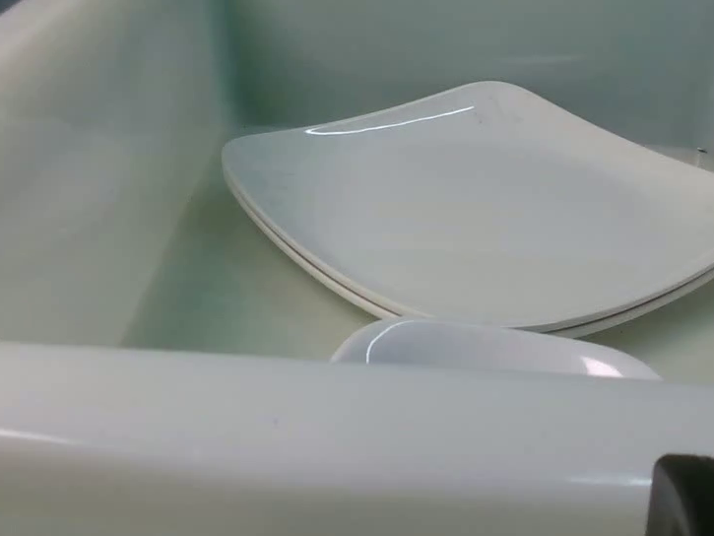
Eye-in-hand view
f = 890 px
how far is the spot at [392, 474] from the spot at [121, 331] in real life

I'd say 28.2 cm.

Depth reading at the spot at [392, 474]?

Its depth is about 13.5 cm.

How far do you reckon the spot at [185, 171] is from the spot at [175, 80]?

Straight line: 5.0 cm.

